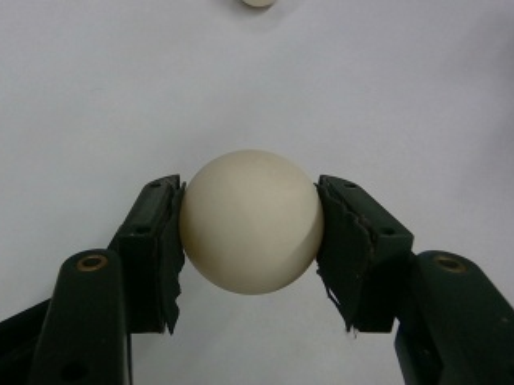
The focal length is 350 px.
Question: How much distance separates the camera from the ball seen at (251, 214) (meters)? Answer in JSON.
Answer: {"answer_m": 0.075}

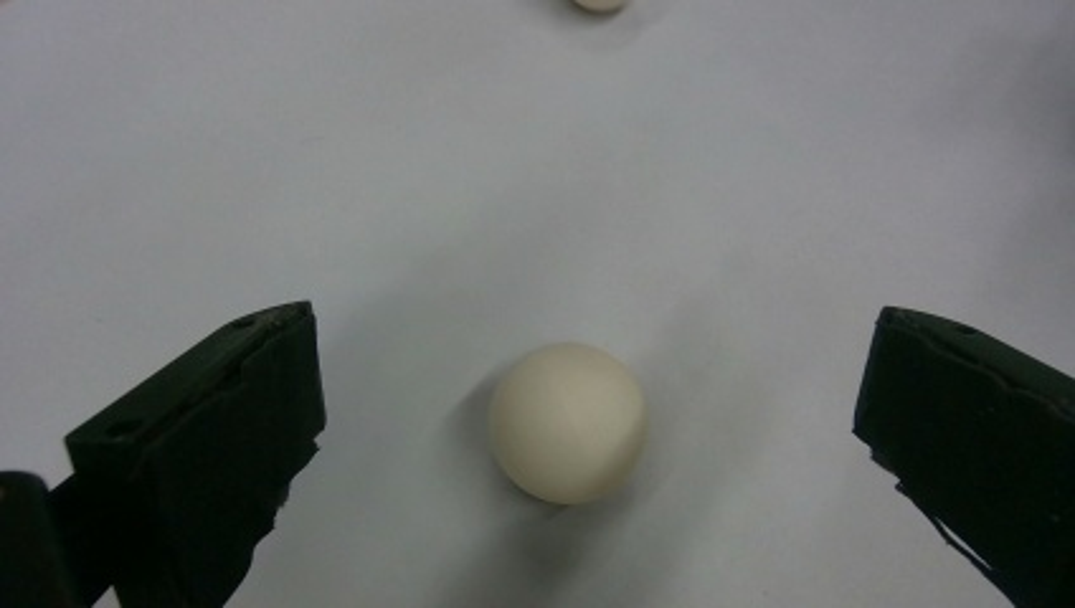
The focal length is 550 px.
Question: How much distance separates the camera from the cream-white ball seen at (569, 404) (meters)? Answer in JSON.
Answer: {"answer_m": 0.125}

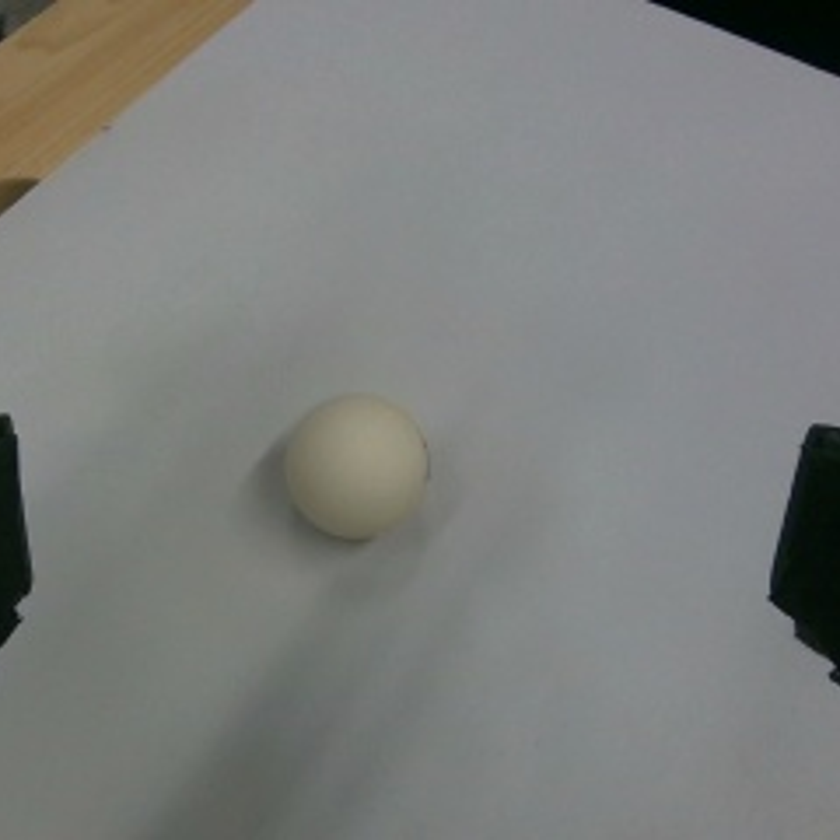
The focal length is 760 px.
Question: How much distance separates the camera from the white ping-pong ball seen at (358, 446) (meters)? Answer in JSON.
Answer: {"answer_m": 0.198}

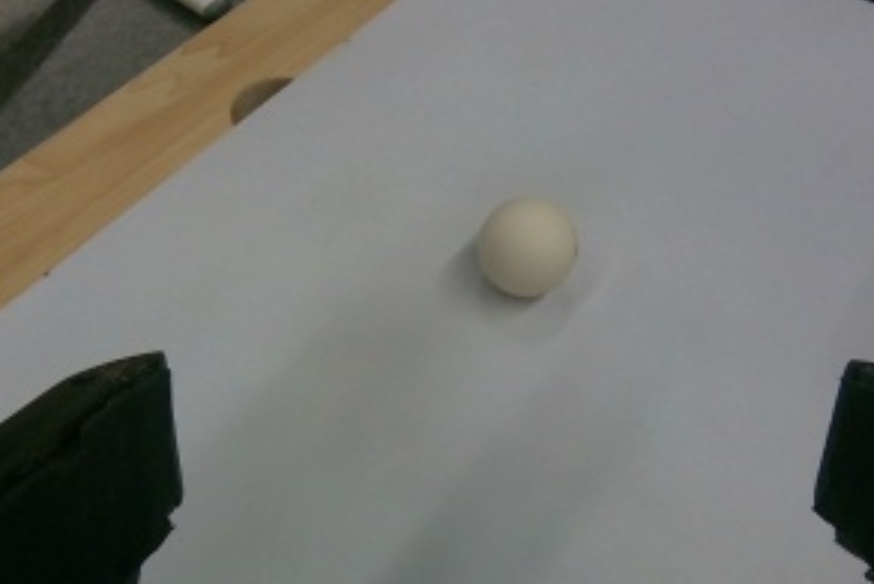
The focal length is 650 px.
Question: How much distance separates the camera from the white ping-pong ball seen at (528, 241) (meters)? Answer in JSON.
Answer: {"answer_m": 0.250}

